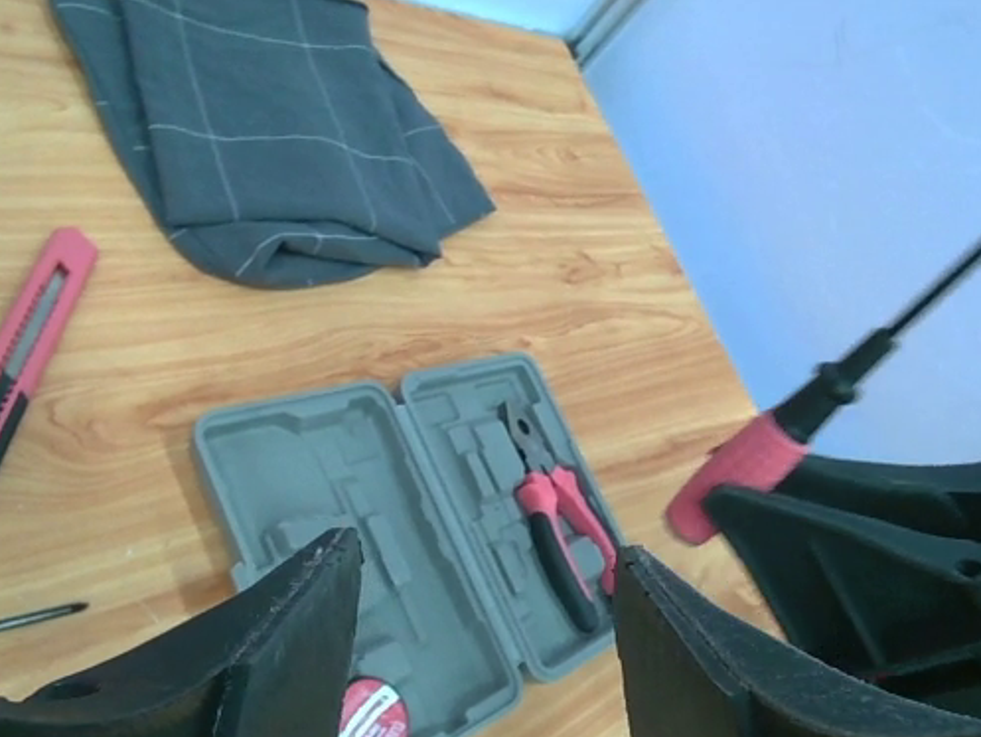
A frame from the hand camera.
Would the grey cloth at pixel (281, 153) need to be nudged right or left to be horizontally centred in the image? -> right
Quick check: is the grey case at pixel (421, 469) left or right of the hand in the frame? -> left
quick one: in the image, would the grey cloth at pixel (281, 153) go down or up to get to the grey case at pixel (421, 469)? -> down
